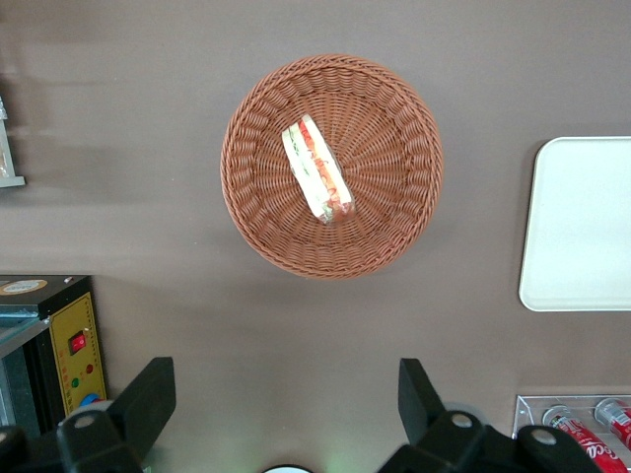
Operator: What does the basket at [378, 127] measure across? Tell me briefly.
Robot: The physical width of the basket at [378, 127] comes out to 11.4 in.
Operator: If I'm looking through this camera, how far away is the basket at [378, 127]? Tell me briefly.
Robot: The range from the camera to the basket at [378, 127] is 20.8 in.
